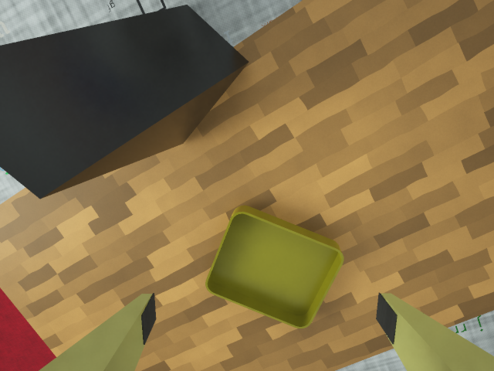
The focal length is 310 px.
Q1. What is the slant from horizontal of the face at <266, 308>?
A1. ~89 deg

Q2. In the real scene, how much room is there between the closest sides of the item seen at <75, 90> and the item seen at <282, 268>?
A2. ~6.1 cm

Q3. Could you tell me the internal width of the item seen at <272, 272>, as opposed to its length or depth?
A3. ~6.9 cm

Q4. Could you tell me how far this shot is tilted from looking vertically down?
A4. ~15 deg

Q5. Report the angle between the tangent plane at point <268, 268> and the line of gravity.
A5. ~90 deg

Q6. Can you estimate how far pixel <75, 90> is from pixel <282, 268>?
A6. ~18.3 cm

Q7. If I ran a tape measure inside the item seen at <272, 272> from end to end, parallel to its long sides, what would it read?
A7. ~8.3 cm

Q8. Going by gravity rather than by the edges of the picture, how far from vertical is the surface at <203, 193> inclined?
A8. ~90 deg

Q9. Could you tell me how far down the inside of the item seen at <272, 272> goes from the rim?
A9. ~1.3 cm

